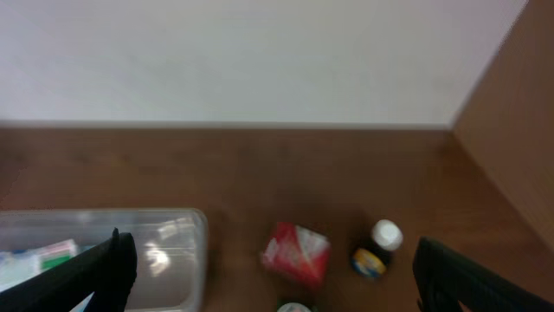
Do I correct left or right to get aligned with the container at (168, 230)?
I'm going with left.

In 3D, how far are the fingertips from the red box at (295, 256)?
About 13.7in from the red box.

Give me the range from the camera to the container at (168, 230).
Maybe 16.2in.

